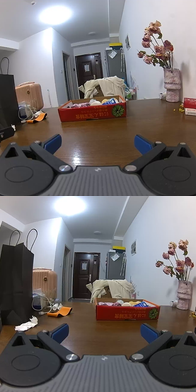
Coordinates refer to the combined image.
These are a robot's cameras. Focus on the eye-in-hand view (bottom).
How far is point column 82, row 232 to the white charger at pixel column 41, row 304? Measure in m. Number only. 3.951
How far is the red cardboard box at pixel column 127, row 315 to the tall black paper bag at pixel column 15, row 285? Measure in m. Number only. 0.493
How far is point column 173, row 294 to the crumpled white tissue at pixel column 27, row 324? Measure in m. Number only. 1.233
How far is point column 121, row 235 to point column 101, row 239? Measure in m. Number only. 1.211
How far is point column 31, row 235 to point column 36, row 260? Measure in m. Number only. 0.888
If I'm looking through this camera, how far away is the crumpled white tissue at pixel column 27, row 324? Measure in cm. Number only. 35.2
